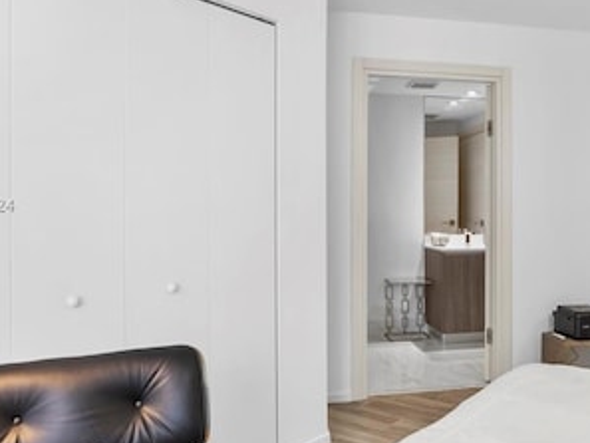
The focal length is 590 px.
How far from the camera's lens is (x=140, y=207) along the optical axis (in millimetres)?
2422

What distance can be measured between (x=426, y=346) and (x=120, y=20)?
162 inches

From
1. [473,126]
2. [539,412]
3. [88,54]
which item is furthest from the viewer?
[473,126]

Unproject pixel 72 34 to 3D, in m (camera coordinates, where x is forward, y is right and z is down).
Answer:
(2.21, -0.76, -0.66)

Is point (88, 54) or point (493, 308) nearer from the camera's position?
point (88, 54)

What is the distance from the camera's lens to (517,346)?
400cm

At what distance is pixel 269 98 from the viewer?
9.60ft

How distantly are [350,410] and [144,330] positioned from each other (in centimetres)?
181

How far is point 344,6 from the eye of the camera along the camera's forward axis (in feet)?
12.3

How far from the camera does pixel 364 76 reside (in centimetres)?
382

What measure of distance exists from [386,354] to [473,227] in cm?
218

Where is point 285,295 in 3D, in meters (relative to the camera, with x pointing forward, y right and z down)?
(3.04, -0.03, 0.37)

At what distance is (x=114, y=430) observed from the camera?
5.49 feet

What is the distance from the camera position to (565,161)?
4.06 meters

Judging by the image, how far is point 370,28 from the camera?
3.86 meters

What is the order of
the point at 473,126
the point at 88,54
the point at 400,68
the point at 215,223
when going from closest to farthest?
the point at 88,54 < the point at 215,223 < the point at 400,68 < the point at 473,126

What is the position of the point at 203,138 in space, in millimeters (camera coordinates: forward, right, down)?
(2636, -374, -363)

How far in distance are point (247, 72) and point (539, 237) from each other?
8.10 feet

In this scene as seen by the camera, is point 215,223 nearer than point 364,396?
Yes

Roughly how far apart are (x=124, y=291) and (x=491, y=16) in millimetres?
2931

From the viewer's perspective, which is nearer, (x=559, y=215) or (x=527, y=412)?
(x=527, y=412)

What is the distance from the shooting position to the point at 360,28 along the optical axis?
3.85 meters

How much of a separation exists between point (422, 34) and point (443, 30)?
165mm
